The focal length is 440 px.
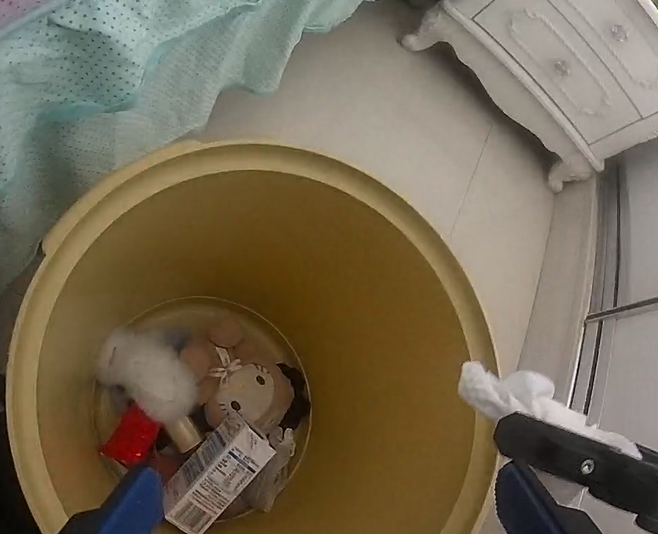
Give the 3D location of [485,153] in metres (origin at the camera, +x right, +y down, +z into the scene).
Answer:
(0.313, -0.241, 0.830)

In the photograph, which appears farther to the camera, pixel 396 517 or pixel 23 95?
pixel 396 517

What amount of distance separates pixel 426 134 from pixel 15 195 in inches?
27.38

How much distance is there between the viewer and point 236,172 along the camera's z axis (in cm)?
24.1

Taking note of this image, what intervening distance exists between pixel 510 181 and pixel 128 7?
32.68 inches

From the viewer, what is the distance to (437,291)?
0.958 ft

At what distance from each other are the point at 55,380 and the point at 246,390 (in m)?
0.236

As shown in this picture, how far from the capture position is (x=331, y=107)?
67.0cm

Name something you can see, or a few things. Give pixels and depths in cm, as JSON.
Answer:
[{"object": "milk carton", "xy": [218, 473], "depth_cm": 33.7}, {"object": "teal skirt", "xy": [9, 109], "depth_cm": 13.5}, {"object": "white nightstand", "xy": [576, 52], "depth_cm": 65.9}, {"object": "plush toy", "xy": [253, 388], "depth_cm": 41.8}, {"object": "sliding door track", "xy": [597, 315], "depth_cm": 63.0}, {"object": "yellow bin", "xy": [399, 271], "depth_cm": 30.7}]

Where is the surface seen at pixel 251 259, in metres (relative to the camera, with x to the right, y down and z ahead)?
(-0.065, -0.007, 0.369)

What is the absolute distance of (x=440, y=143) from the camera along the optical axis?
30.35 inches

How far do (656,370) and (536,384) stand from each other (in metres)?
0.506

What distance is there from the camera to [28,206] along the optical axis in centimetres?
20.9

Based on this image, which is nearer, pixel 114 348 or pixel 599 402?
pixel 114 348

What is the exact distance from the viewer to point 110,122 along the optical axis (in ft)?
0.754

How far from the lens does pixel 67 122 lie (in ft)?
0.636

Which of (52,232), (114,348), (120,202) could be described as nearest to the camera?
(52,232)

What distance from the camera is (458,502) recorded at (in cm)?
23.7
